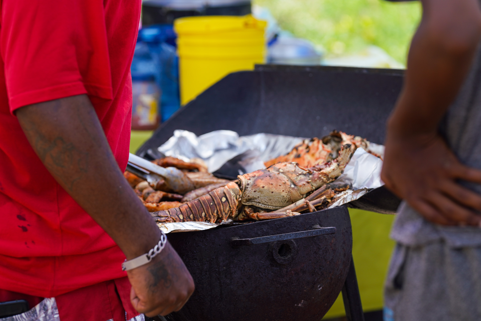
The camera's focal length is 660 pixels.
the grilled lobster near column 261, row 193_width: 0.1 m
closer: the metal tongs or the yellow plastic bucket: the metal tongs
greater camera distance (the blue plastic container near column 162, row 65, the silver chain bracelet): the blue plastic container
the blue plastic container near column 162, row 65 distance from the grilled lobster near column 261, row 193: 0.9 m
